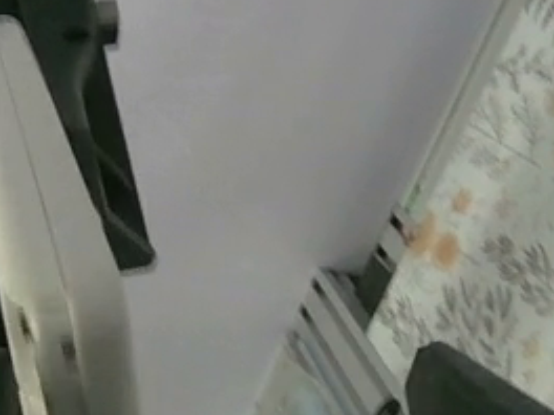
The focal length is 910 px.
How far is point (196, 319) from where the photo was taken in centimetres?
82.5

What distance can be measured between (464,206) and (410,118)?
5.69 inches

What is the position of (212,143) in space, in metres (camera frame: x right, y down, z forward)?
(-0.053, -0.052, 0.745)

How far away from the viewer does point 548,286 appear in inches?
22.62

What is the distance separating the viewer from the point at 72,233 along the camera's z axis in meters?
0.125

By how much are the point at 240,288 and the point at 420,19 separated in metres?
0.280

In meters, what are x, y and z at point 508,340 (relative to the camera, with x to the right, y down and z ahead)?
(0.149, 0.087, 0.595)

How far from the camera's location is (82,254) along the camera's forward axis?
12.2 centimetres

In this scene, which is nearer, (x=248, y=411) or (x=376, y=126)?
(x=376, y=126)

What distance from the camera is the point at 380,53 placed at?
75.1 centimetres

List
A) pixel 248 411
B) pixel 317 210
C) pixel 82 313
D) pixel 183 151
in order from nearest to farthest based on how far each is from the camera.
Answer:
pixel 82 313, pixel 183 151, pixel 317 210, pixel 248 411

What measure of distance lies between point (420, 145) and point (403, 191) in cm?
4.3

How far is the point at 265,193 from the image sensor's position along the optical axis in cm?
78.4

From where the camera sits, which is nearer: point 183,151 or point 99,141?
point 99,141

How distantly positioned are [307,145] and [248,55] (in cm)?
9.9

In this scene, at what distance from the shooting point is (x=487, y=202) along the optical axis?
64.5 centimetres

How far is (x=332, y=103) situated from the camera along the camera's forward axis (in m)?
0.760

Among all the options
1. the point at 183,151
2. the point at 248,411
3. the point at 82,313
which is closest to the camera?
the point at 82,313

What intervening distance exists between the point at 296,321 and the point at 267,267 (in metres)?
0.071

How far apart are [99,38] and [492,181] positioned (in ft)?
1.356

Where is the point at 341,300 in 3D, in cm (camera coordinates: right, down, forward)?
(5.5, 8.2, 79.8)

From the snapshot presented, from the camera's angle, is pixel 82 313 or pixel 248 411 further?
pixel 248 411

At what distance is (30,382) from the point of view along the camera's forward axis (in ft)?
0.403
